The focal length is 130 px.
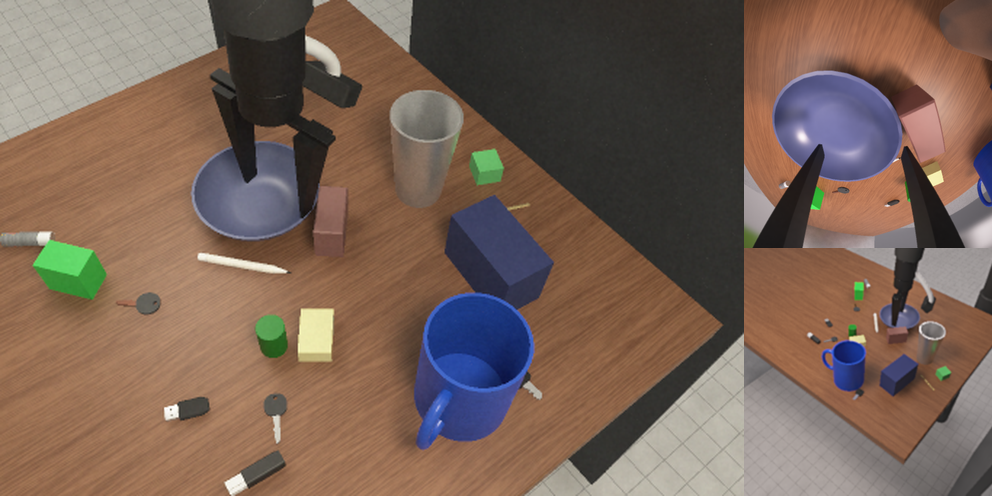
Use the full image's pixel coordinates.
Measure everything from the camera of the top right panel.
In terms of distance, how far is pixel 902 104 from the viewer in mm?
99

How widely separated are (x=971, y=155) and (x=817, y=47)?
27.8cm

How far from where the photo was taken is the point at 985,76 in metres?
0.100

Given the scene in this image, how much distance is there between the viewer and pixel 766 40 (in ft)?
0.280

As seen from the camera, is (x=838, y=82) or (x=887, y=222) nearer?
(x=838, y=82)

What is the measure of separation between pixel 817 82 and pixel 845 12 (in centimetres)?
7.1

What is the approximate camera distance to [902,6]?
0.075m

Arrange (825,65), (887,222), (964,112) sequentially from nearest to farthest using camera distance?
(825,65), (964,112), (887,222)

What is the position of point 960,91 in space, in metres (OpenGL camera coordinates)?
(0.107, 0.038, -0.115)

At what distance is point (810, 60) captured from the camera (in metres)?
0.104

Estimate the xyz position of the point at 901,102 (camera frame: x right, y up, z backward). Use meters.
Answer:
(0.028, 0.018, -0.103)

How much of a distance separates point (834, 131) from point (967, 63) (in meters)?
0.173

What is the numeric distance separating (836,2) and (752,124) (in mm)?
212

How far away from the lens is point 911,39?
0.092 m

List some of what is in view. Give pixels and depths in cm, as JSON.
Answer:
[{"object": "bowl", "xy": [838, 124], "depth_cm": 13.8}, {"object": "plug", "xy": [892, 203], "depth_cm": 24.5}, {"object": "block", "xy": [920, 121], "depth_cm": 8.9}, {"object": "key", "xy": [842, 190], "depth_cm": 22.3}, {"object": "battery", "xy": [784, 185], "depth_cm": 21.9}, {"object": "mug", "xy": [990, 169], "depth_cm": 13.1}]

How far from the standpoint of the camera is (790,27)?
8.2cm

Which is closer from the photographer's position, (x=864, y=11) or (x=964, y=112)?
(x=864, y=11)

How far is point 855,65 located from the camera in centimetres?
10.8
